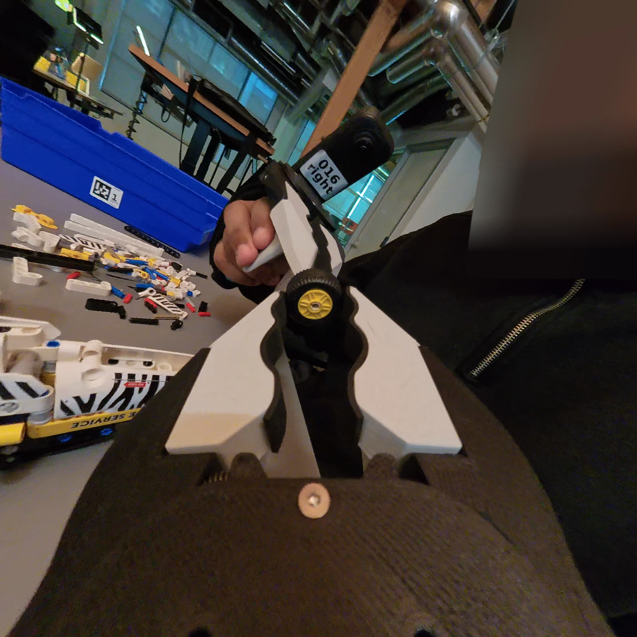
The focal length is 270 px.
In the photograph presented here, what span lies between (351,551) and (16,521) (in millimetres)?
151

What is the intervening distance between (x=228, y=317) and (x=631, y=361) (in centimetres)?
37.8

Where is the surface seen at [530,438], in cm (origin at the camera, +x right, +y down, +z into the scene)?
(15.0, 8.5, 19.0)

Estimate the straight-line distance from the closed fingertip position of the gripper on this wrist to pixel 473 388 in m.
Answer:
0.175

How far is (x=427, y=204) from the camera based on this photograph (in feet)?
9.829

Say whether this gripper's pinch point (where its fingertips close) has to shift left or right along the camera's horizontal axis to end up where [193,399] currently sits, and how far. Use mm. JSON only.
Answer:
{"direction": "left", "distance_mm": 35}

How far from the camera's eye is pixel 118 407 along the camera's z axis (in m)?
0.131

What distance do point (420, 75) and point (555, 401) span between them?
12.261 ft

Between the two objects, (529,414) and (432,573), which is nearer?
(432,573)

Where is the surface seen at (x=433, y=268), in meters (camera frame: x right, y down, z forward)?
(0.139, -0.060, 0.323)

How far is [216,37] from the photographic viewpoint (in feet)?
15.230

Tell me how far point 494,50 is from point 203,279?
3.014m

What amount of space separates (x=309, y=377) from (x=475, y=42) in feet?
9.416

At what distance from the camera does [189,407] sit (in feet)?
0.236

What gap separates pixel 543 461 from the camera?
17.9 centimetres

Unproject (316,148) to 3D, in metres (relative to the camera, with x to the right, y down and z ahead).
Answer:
(-0.002, -0.152, 0.239)

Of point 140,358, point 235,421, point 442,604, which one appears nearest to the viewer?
point 442,604

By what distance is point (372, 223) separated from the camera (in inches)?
153.39

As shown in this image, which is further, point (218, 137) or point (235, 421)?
point (218, 137)

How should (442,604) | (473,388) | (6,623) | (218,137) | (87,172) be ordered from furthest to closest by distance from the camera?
(218,137)
(87,172)
(473,388)
(6,623)
(442,604)

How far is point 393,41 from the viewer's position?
93.12 inches

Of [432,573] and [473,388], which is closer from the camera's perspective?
[432,573]

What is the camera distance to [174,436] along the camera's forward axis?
0.214 ft

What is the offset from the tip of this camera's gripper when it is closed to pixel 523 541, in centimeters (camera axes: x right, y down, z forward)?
(3.7, 5.5, -10.4)

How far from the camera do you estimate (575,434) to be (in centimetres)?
17.7

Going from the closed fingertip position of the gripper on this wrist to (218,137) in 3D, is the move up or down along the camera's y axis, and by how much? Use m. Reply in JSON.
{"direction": "up", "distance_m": 1.506}

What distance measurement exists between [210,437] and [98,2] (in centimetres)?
728.2
